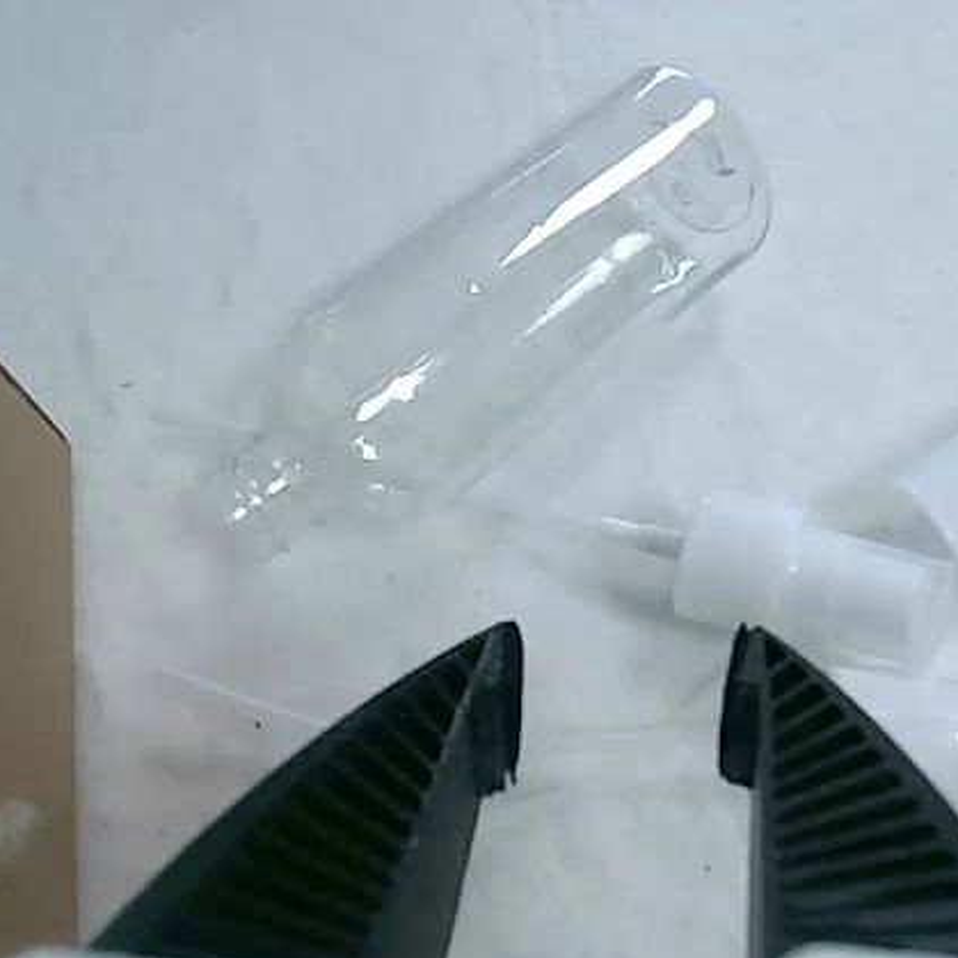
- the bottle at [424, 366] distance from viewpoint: 21.2 centimetres.
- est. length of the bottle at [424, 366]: 14.2 centimetres.
